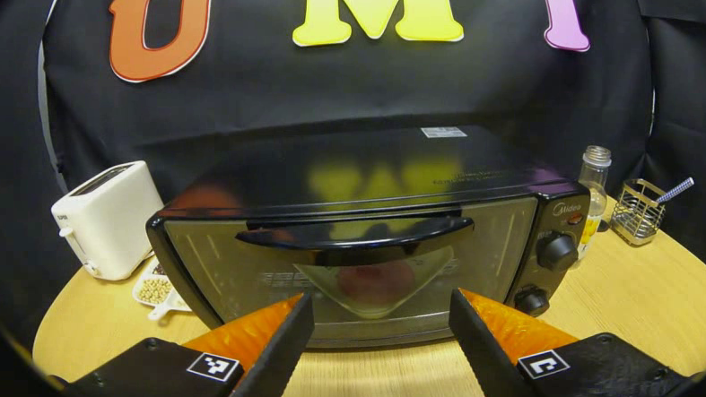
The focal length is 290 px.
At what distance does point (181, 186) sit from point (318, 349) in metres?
0.480

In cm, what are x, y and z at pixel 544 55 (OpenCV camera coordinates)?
(43.8, -37.6, 47.7)

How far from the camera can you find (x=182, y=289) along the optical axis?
0.671 feet

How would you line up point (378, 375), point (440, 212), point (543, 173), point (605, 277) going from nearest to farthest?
point (440, 212), point (543, 173), point (378, 375), point (605, 277)

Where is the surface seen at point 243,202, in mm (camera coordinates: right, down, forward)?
(-75, 4, 187)

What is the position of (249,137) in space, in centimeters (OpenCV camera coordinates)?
(-20.4, -13.1, 52.3)

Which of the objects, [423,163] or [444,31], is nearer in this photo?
[423,163]

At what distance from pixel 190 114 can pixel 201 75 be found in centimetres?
9.1

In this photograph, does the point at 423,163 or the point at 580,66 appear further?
the point at 580,66

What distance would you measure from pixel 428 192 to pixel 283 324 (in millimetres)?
122

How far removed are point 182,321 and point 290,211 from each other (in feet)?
0.939

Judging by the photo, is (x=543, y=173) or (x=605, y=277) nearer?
(x=543, y=173)

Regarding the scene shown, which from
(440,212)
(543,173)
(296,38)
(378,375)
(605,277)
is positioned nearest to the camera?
(440,212)

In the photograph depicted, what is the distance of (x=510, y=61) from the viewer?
48.8 cm

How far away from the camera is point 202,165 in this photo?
533 mm

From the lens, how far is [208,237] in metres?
0.177

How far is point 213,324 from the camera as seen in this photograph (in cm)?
23.2

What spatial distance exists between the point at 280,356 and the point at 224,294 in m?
0.137

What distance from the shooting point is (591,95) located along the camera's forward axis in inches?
20.22

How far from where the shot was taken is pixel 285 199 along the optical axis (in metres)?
0.186

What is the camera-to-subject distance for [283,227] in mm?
166

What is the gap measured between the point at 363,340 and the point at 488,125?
0.529 m

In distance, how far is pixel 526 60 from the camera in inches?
19.10
